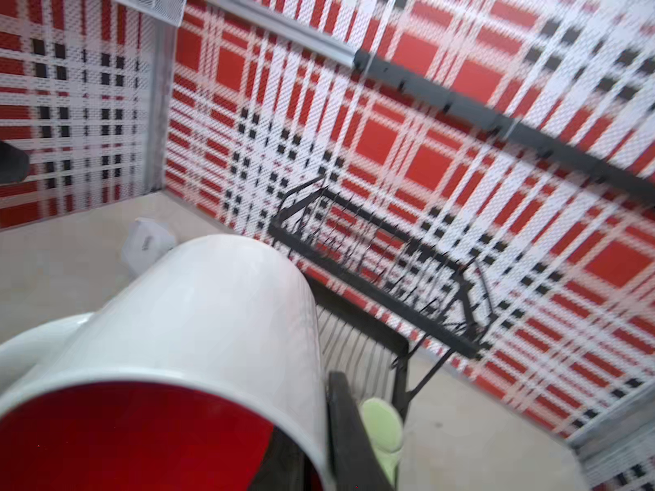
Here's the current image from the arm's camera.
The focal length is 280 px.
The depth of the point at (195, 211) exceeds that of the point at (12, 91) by 11.4 inches.
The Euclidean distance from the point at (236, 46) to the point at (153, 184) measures 16.6 inches.
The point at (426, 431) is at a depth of 19.1 inches.
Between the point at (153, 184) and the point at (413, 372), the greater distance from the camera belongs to the point at (153, 184).
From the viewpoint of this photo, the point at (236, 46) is 22.7 inches away.
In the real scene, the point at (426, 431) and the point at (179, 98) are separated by 33.8 inches, point to point.
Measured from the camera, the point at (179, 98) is 26.2 inches away.
